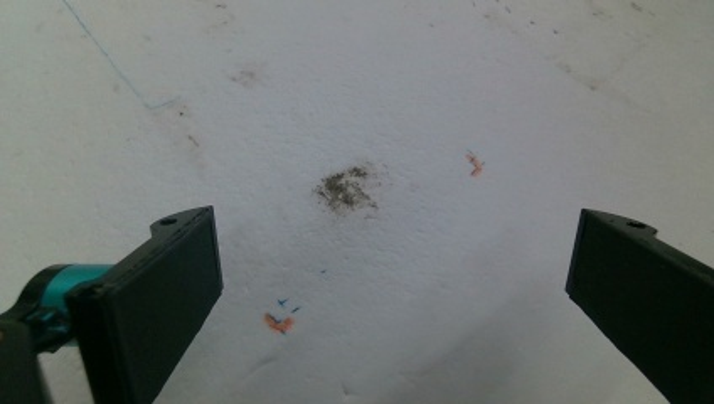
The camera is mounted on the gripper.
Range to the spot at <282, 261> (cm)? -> 12.4 cm
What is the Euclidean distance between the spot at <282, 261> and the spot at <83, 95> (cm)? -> 11.2 cm
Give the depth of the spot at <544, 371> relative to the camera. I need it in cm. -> 11.5 cm
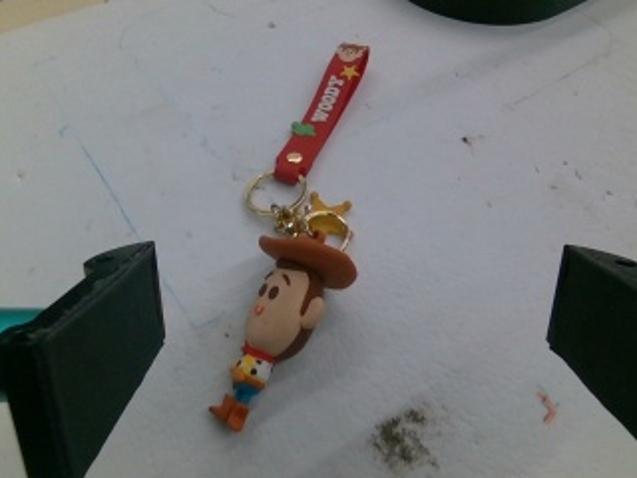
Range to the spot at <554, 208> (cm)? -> 21.1 cm
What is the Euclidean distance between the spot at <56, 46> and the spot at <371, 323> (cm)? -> 26.6 cm
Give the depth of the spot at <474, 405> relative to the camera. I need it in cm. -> 15.9 cm
